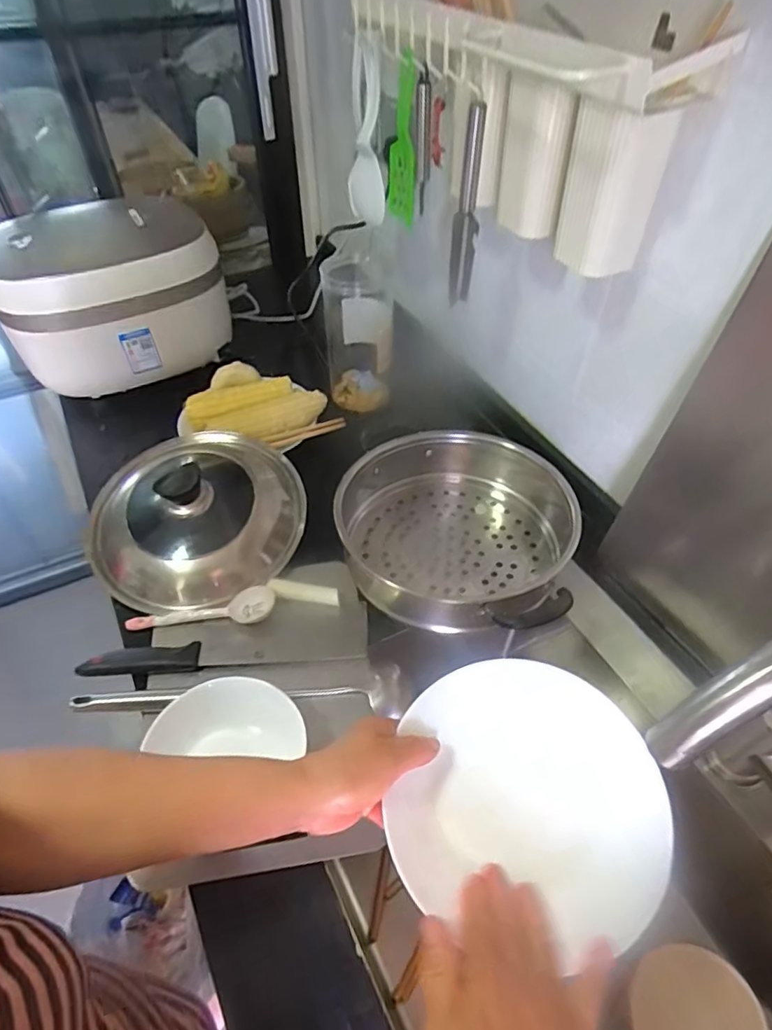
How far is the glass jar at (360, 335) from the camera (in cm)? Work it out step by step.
Endpoints: (353, 258), (365, 413)
Actual span ~ 23.1 cm
Apparent span = sqrt((365 - 353)**2 + (413 - 258)**2) = 155 px
Focal length ~ 560 px
Depth = focal length * actual span / apparent span = 560 * 23.1 / 155 = 83.5 cm
